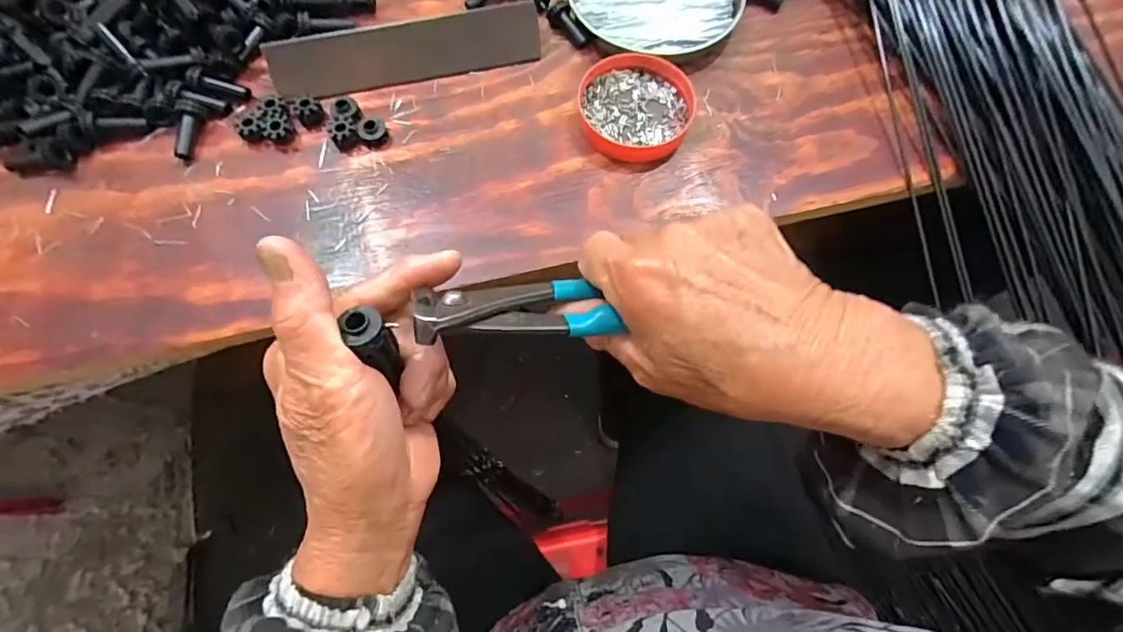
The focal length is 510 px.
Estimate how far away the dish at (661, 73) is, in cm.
36.5
